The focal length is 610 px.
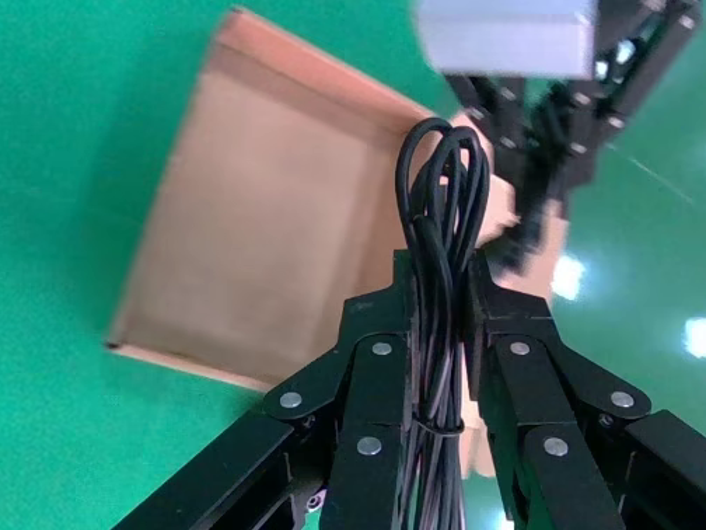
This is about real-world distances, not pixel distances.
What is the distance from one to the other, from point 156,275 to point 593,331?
41.4 cm

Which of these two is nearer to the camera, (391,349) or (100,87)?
(391,349)

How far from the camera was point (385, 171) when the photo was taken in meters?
0.473

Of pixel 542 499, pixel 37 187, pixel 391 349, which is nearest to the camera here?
pixel 542 499

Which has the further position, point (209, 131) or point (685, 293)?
point (685, 293)

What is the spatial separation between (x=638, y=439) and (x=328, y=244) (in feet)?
1.211

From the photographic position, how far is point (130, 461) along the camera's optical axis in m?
0.390

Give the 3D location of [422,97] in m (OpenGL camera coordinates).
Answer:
(0.058, 0.138, -0.501)

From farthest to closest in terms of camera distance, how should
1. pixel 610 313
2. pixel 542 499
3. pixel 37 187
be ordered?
pixel 610 313 → pixel 37 187 → pixel 542 499

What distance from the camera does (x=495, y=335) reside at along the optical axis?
0.377ft

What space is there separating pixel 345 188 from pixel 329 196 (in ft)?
0.047

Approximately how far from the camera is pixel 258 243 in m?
0.427

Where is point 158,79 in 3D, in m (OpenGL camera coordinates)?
(-0.124, 0.120, -0.405)

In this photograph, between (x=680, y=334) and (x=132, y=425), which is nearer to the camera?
(x=132, y=425)

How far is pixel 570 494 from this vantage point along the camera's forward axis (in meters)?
0.077

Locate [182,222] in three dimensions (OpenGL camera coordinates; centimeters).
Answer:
(-10.9, 2.8, -40.5)

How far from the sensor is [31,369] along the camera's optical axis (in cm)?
36.7

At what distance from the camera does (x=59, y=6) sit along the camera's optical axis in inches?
14.96

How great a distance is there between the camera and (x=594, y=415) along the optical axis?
0.313 feet

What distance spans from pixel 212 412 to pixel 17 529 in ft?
0.401

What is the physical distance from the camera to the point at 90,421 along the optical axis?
0.380 meters

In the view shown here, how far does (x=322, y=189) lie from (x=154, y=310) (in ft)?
0.470

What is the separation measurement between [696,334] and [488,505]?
35.3cm
